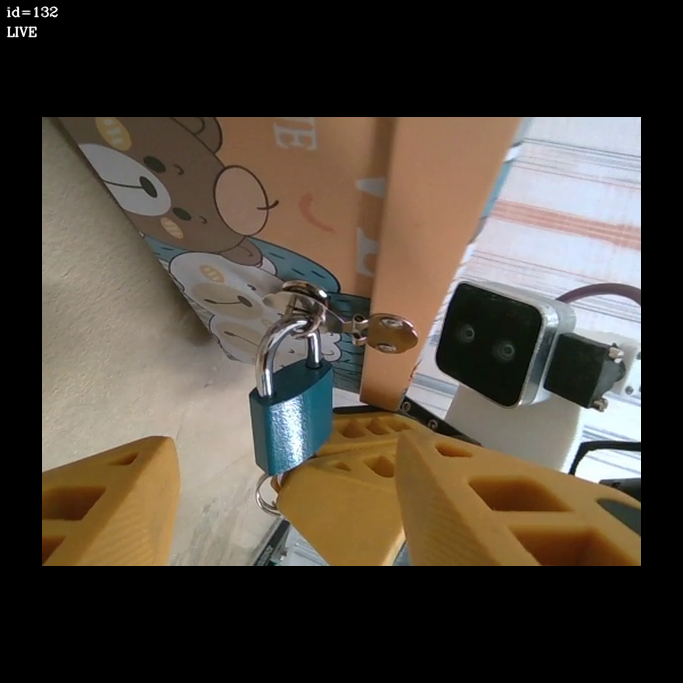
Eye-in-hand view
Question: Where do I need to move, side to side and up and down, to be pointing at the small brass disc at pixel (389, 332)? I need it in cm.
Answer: right: 2.6, up: 1.6

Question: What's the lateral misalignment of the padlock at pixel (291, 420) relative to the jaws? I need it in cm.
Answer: right: 0.2

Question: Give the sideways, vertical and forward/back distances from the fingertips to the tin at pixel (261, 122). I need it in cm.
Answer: left: 0.3, up: 6.6, back: 0.1

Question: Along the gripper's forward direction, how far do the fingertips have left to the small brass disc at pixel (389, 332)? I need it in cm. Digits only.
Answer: 2.2

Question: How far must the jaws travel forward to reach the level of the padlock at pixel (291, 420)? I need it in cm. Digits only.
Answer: 1.6

